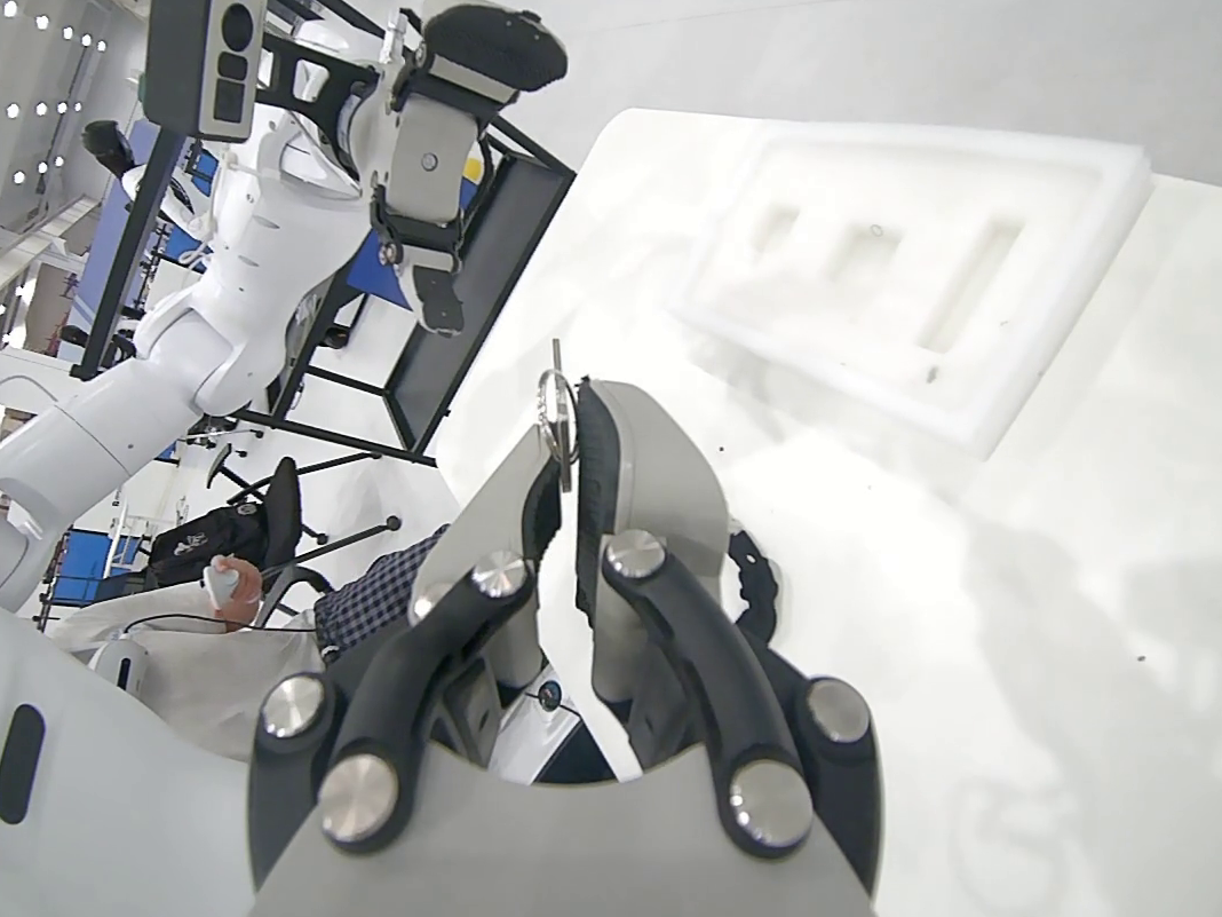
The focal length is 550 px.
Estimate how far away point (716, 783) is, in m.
0.060
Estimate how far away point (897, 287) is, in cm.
39.4
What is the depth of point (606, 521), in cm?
10.1
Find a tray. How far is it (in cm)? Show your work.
Pixel: (904, 182)
Edge pixels: (840, 392), (964, 130)
Span in the image = √((964 - 840)² + (392 - 130)²) = 290 px
Actual span ≈ 21.2 cm
Distance from the camera = focal length · actual span / span in the image = 550 · 21.2 / 290 = 40.2 cm
